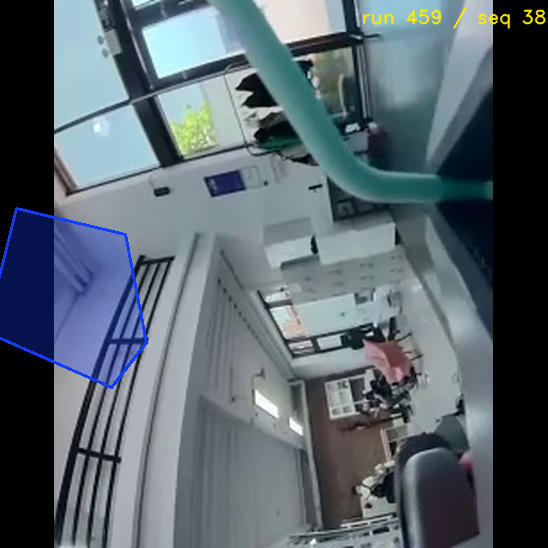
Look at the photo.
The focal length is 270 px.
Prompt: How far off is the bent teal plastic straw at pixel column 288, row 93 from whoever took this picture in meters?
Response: 0.1 meters

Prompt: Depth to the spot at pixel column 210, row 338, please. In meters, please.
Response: 3.7 meters

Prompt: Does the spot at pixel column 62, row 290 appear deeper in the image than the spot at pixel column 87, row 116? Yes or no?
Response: yes

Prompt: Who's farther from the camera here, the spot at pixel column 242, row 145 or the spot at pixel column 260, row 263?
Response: the spot at pixel column 260, row 263

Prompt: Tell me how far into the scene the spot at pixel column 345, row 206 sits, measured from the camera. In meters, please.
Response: 3.3 meters

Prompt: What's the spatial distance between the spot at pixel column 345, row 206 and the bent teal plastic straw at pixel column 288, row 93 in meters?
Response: 3.3 meters

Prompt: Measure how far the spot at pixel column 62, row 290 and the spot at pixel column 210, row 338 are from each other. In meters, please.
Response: 2.5 meters

